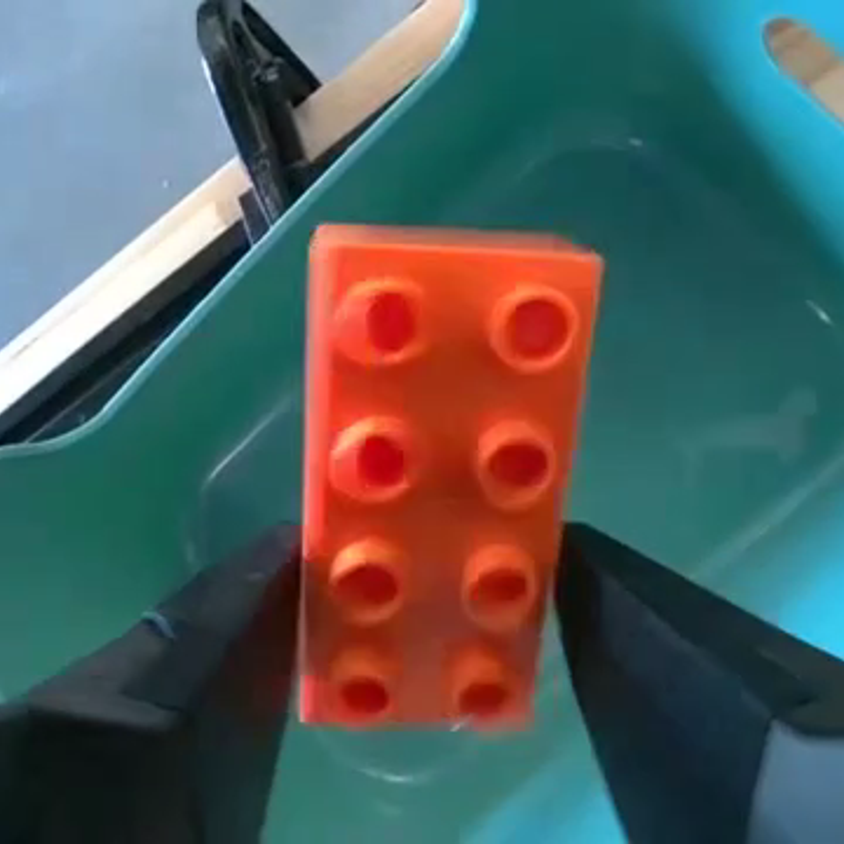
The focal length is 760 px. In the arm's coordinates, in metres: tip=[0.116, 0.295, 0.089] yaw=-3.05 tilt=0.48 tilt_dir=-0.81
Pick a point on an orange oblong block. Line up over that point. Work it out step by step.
Orange oblong block: pixel (451, 479)
Where the gripper would land: (441, 561)
Offset right in the picture ≈ 0.005 m
Offset up in the picture ≈ 0.013 m
Picture right, in the arm's axes = (cos(yaw), sin(yaw)) = (cos(-3.05), sin(-3.05)) = (-0.996, -0.091)
Picture up, in the arm's axes = (-sin(yaw), cos(yaw)) = (0.091, -0.996)
Move = offset right × picture right + offset up × picture up = 0.005 × (-0.996, -0.091) + 0.013 × (0.091, -0.996) = (-0.004, -0.013) m
New position = tip + move = (0.116, 0.295) + (-0.004, -0.013) = (0.112, 0.282) m
Length of the move = √((-0.004)² + (-0.013)²) = 0.014 m
Lined up to begin with (within 0.02 m)? 0.014 < 0.02, so yes
